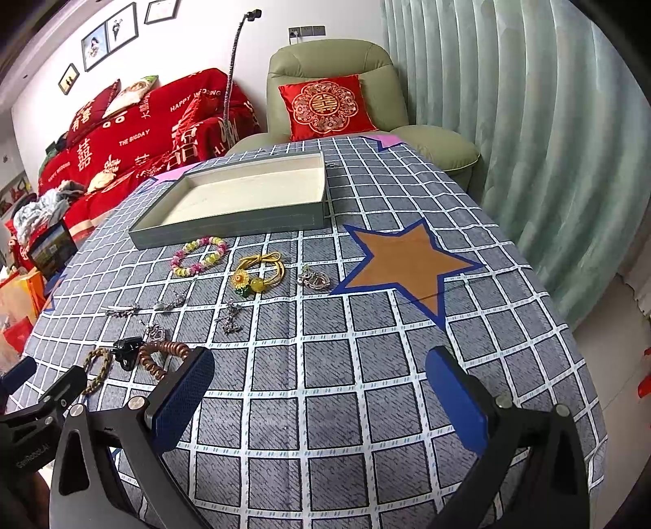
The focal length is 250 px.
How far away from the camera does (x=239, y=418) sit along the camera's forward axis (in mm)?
146

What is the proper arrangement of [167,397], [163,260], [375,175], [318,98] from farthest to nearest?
[318,98] > [375,175] > [163,260] > [167,397]

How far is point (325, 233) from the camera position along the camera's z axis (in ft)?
0.926

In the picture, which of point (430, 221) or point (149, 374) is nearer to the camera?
point (149, 374)

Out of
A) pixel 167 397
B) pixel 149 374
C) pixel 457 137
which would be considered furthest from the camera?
pixel 457 137

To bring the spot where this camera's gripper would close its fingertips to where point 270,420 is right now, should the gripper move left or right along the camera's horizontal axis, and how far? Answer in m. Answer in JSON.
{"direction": "left", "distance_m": 0.033}

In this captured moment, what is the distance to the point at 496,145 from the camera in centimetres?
61.7

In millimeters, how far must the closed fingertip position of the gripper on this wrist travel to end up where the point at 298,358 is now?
56

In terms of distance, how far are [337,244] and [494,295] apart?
17.2 cm

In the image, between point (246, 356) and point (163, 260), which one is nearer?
point (246, 356)

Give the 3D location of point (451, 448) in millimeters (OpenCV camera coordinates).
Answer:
(85, 109, 116)

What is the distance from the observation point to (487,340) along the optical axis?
0.166 meters

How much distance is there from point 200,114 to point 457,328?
138.4 cm

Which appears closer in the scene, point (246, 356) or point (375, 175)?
point (246, 356)

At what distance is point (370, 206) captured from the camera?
1.049 ft

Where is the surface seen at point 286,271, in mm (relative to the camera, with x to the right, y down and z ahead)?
(-32, -7, 243)

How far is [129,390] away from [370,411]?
203 millimetres

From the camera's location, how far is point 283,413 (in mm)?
147

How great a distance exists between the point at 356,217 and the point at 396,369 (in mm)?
197

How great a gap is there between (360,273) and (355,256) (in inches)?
0.98

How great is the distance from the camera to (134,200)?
49.5 centimetres

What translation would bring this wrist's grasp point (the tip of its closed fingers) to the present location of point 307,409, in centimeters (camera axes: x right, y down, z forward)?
(-0.9, 5.0, 2.0)

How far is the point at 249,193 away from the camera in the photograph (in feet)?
1.240

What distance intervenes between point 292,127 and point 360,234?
1.022 m

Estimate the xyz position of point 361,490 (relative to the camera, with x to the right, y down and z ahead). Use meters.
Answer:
(0.025, 0.127, 0.108)

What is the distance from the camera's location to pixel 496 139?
605 millimetres

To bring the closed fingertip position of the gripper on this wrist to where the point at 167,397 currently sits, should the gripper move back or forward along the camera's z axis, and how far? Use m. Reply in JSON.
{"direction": "back", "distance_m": 0.063}
